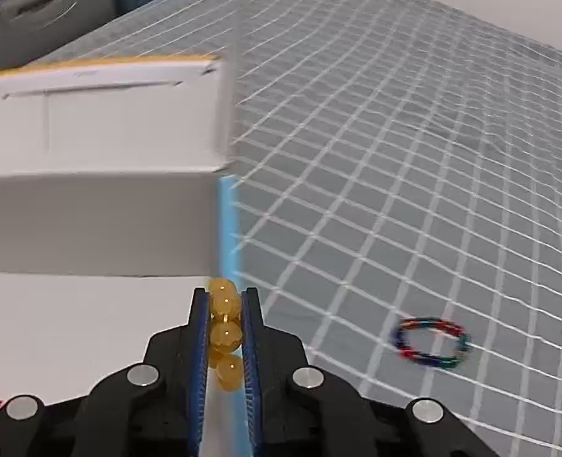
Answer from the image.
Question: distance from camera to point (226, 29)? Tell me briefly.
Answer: Around 72.7 cm.

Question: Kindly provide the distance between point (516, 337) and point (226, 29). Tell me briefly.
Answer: 74.4 cm or so.

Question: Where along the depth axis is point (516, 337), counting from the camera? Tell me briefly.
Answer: Maybe 31.4 cm.

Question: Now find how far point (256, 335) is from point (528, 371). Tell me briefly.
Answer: Estimated: 32.7 cm.

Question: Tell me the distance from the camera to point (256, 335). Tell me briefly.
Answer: Around 9.2 cm.

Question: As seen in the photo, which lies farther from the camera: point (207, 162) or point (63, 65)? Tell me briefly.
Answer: Point (63, 65), I'd say.

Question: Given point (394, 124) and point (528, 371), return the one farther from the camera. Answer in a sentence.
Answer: Point (394, 124) is the farther one.

